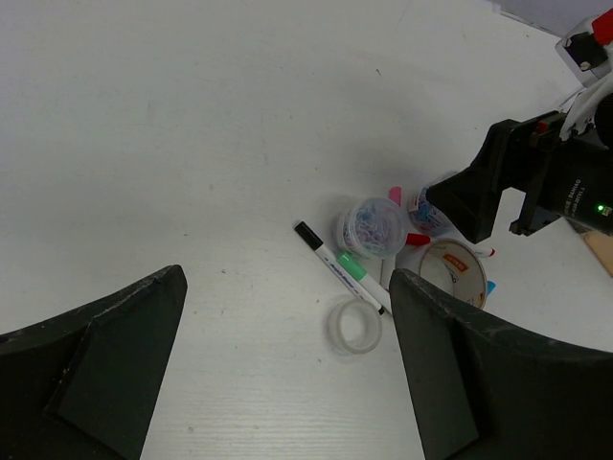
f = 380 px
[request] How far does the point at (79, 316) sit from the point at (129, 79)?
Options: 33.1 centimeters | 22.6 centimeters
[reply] 33.1 centimeters
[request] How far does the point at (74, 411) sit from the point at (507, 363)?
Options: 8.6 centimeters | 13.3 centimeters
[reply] 8.6 centimeters
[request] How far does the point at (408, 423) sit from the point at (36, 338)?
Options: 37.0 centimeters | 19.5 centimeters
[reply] 37.0 centimeters
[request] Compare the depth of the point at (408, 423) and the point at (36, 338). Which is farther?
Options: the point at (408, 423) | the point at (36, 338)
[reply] the point at (408, 423)
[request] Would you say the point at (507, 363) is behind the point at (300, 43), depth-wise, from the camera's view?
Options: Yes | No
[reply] No
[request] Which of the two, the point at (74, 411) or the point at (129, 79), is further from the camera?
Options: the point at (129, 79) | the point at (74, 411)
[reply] the point at (129, 79)
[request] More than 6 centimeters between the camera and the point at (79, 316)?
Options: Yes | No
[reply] Yes
